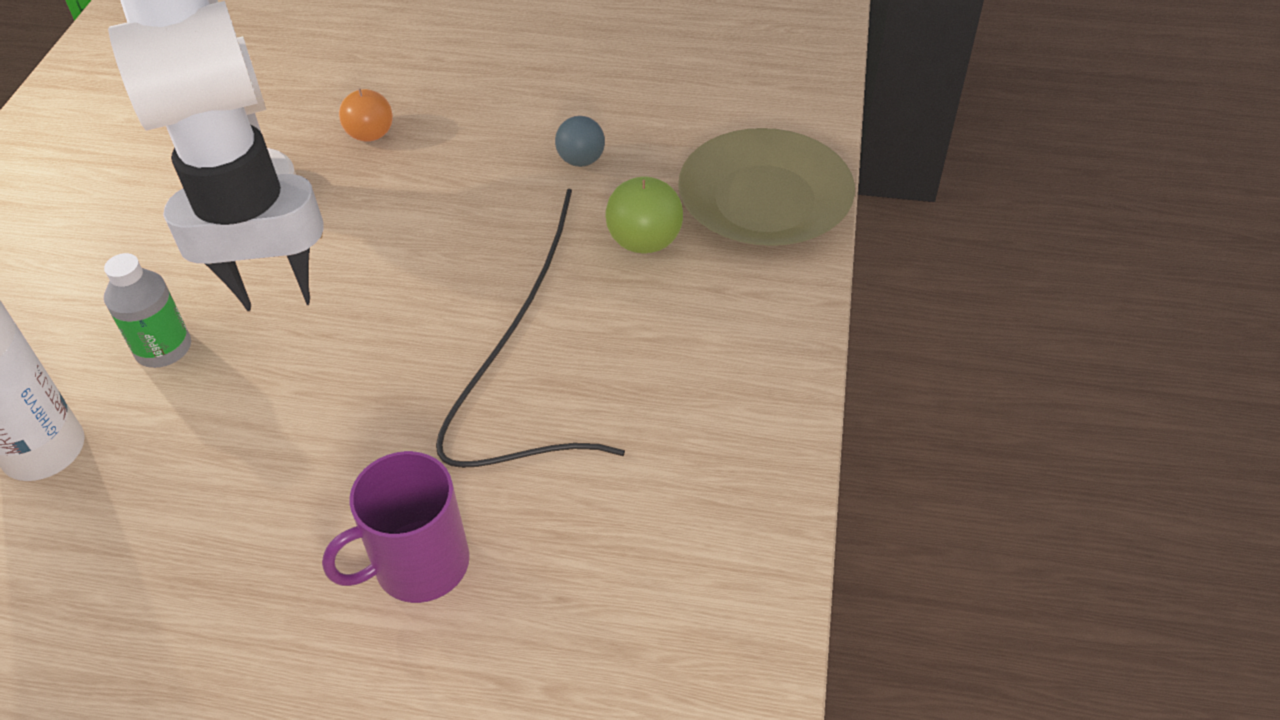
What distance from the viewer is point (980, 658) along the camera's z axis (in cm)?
159.4

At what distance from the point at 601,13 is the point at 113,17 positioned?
646 mm

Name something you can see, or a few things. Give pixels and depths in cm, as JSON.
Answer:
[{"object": "mug", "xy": [400, 508], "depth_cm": 98.5}, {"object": "bottle", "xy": [145, 312], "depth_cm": 107.7}]

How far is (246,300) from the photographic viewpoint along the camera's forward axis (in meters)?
1.005

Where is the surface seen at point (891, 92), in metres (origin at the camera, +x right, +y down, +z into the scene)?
(0.441, -0.469, 2.017)

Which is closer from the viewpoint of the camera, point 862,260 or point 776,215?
point 776,215

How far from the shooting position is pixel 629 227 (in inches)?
46.22

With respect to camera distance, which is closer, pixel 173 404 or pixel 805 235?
pixel 173 404

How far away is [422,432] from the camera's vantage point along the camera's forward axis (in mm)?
1076

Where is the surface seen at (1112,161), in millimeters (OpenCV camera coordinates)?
(928, -390, 2262)

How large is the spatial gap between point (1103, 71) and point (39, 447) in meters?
2.196

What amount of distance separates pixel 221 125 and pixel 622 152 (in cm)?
56.2

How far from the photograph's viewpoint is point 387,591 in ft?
3.160

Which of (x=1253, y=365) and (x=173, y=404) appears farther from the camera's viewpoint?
(x=1253, y=365)

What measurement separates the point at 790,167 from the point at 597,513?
500 mm

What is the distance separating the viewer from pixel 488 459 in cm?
104.7

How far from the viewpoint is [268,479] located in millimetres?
1044

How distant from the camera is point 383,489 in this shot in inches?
37.57
